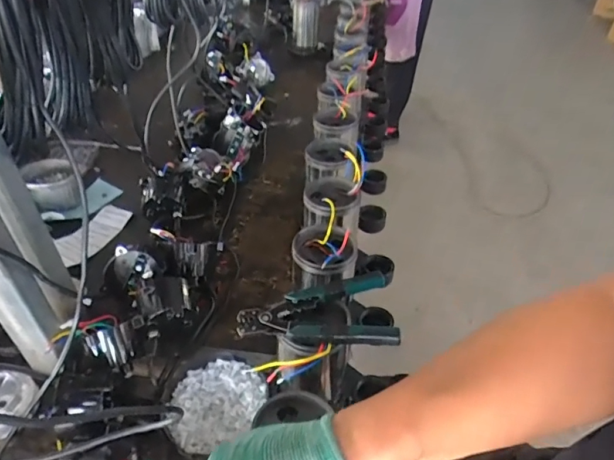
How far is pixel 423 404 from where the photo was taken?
29.9cm

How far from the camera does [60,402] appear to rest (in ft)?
1.847

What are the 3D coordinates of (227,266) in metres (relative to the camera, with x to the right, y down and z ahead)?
(-0.148, 0.068, 0.855)

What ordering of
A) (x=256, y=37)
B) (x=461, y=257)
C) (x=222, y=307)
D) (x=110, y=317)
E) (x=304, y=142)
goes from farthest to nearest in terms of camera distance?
(x=461, y=257) > (x=256, y=37) > (x=304, y=142) > (x=222, y=307) > (x=110, y=317)

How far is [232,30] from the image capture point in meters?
1.662

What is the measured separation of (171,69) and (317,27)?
75.6 cm

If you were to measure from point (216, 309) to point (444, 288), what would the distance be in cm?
119.7

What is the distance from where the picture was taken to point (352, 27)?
1371 millimetres

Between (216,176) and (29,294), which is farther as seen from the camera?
(216,176)

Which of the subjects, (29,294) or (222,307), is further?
(222,307)

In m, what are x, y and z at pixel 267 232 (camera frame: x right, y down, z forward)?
(-0.081, 0.006, 0.947)

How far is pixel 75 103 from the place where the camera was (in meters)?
0.609

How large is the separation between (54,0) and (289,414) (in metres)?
0.532

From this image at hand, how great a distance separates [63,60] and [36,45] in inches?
3.85

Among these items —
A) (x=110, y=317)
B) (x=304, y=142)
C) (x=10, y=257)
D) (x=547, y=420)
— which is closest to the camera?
(x=547, y=420)

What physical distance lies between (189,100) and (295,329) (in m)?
0.837

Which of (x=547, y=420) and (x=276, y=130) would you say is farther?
(x=276, y=130)

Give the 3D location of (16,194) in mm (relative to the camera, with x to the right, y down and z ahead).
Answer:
(-352, -43, 547)

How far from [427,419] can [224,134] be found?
912 millimetres

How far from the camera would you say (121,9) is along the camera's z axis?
27.08 inches

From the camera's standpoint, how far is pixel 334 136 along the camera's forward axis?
894 millimetres

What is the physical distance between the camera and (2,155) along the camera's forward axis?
517 millimetres

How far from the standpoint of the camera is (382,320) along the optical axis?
0.744 metres
